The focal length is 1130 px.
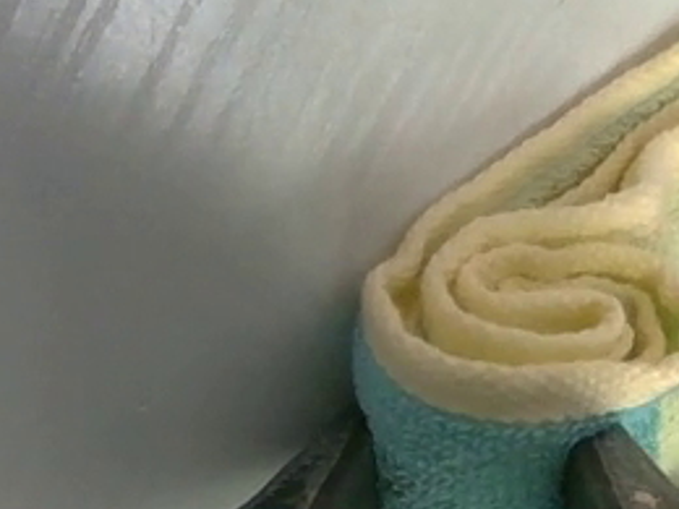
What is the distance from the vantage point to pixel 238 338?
0.124m

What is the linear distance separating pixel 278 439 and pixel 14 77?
62 mm

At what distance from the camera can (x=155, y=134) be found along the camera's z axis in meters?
0.103

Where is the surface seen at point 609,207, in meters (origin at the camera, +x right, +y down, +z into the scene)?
(0.034, -0.006, 0.137)

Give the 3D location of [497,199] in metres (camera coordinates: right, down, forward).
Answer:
(0.020, -0.007, 0.137)

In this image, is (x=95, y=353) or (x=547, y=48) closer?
(x=95, y=353)

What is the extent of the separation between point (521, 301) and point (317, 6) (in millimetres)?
42

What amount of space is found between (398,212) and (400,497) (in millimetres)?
35

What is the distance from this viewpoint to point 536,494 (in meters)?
0.133

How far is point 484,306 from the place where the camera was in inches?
5.05

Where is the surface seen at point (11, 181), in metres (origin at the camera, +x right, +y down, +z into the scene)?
(-0.026, -0.006, 0.096)

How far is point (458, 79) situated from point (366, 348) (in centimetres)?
3.2

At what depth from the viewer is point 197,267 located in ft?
0.376

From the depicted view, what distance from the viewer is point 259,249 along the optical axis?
12.0 centimetres

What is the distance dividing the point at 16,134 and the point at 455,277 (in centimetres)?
5.5

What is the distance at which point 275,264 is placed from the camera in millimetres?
122

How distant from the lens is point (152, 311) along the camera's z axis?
4.47 inches

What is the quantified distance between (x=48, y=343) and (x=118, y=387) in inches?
0.45

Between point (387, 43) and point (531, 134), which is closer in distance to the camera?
point (387, 43)

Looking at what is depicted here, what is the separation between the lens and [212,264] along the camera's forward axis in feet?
0.380

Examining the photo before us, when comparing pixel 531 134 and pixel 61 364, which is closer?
pixel 61 364
